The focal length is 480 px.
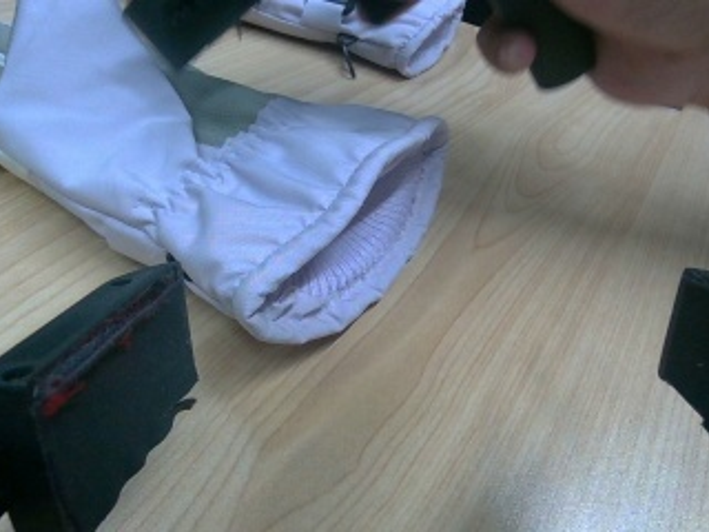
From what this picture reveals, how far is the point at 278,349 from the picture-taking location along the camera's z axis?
0.480 ft

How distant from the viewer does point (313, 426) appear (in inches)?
5.07

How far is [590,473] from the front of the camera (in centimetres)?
12.4

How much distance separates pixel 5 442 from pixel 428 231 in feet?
0.510

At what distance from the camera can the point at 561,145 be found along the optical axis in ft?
0.827

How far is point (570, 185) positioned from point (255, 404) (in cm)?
17.7

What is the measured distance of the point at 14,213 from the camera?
18.0 centimetres

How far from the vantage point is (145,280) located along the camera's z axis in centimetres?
7.9

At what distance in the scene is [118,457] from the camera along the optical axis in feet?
0.225

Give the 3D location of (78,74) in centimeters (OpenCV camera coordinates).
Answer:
(-9.7, -6.8, 17.4)

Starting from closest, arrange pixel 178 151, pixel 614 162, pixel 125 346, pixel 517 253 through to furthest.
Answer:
pixel 125 346
pixel 178 151
pixel 517 253
pixel 614 162

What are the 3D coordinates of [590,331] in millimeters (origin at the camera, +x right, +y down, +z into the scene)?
(81, 22, 160)

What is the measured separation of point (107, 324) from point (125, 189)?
3.63 inches

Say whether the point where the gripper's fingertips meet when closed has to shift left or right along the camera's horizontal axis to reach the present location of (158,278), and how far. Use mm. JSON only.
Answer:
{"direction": "left", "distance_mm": 48}

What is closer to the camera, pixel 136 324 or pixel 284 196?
pixel 136 324

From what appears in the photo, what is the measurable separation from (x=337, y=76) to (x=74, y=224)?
172 mm

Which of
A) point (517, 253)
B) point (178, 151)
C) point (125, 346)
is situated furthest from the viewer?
point (517, 253)

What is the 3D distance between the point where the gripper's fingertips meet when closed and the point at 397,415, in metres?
0.039

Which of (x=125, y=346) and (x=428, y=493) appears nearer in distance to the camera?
(x=125, y=346)

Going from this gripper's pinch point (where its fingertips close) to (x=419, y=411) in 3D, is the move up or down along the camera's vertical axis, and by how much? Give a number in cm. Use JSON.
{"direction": "down", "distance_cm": 3.3}

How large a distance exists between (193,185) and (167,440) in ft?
0.233

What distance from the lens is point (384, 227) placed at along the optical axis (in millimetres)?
163

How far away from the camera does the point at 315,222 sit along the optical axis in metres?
0.131

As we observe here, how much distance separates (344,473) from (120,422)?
67 millimetres

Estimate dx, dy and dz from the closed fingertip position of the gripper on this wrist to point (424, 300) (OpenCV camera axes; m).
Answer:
(0.008, 0.004, 0.052)

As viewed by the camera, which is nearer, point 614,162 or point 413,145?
point 413,145

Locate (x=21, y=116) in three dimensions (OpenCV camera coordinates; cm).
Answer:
(-11.2, -5.1, 16.8)
